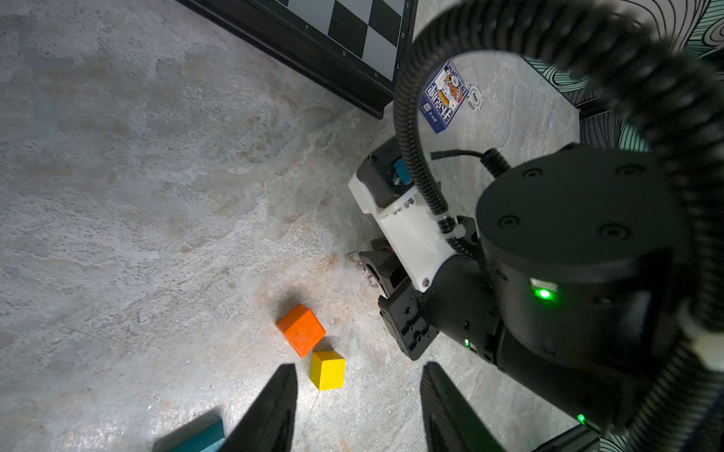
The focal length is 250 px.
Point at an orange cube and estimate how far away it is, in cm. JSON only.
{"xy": [301, 330], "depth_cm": 22.1}
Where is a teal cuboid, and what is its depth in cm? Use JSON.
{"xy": [200, 437], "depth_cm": 19.9}
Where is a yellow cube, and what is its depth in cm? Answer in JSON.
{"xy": [327, 369], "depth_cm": 23.6}
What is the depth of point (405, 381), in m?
0.31
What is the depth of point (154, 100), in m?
0.20
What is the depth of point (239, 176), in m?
0.23
